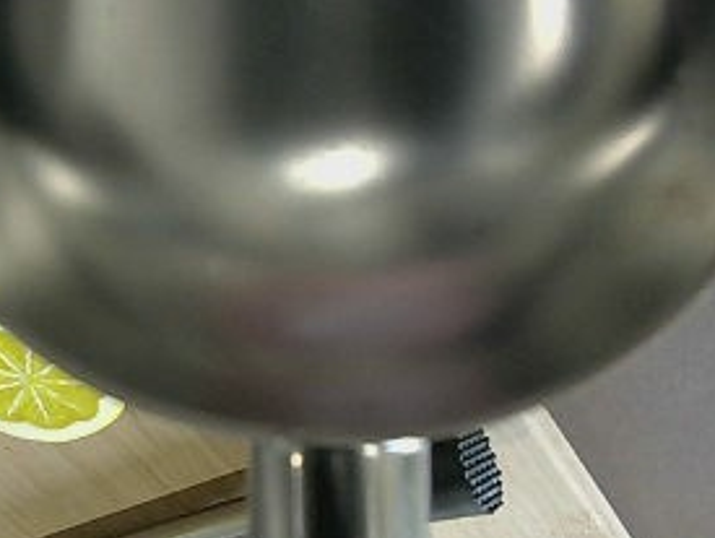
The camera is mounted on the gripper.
Which is nearer to us in this shot, the surface at <19, 484> or the surface at <66, 271>? Use a full sentence.
Answer:
In the comparison between the surface at <19, 484> and the surface at <66, 271>, the closer to the camera is the surface at <66, 271>.
Need depth of the surface at <466, 466> from the camera. Use inches. Use a full sentence.
Answer:
The range from the camera to the surface at <466, 466> is 14.9 inches.
Is the surface at <682, 331> located more distant from the camera compared to the surface at <625, 222>? (Y/N)
Answer:
Y
How far does the surface at <617, 159> lie from the point of view of this shot, in inches? Use a full sentence.
Answer:
The surface at <617, 159> has a depth from the camera of 4.1 inches.
How far from the camera would you say the surface at <352, 367> is, in inches? Use a full sentence.
Answer:
The estimated depth of the surface at <352, 367> from the camera is 4.1 inches.
What is the true 3D distance from the surface at <19, 484> to the surface at <617, 159>, in inches? Use a full sentence.
Answer:
The Euclidean distance from the surface at <19, 484> to the surface at <617, 159> measures 14.4 inches.
